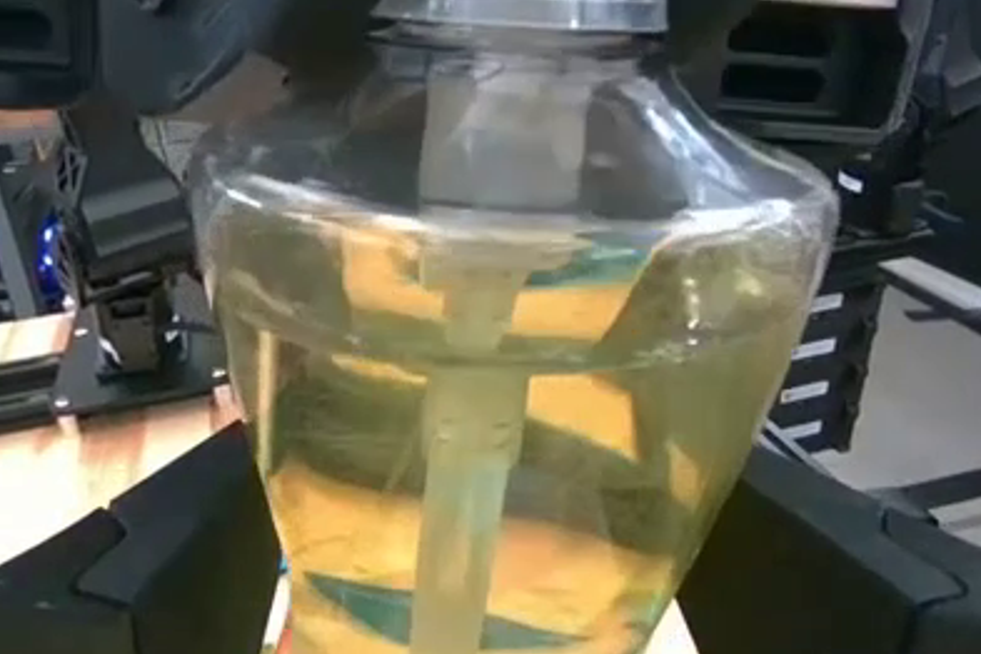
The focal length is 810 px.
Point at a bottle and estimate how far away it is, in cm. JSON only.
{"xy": [510, 253], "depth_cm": 6.4}
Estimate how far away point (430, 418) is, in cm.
7.0
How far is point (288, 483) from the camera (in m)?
0.08
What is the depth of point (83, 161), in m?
0.51
